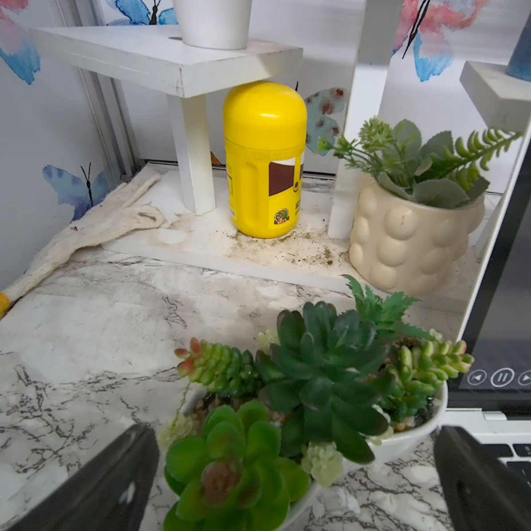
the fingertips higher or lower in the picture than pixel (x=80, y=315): lower
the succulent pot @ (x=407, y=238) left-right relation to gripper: right
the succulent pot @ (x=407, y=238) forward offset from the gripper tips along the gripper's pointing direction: 14.9 cm
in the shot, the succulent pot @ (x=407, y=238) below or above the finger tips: above
